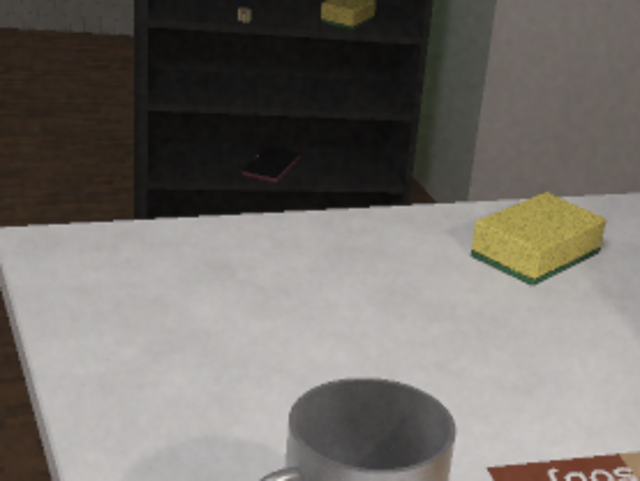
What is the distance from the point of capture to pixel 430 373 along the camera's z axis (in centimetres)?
84.6

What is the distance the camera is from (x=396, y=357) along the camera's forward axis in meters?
0.863

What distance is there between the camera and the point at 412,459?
666mm

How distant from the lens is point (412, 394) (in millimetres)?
651

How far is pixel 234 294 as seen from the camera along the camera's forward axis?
928 millimetres

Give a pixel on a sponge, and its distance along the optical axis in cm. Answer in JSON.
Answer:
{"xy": [537, 239], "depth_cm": 97.8}
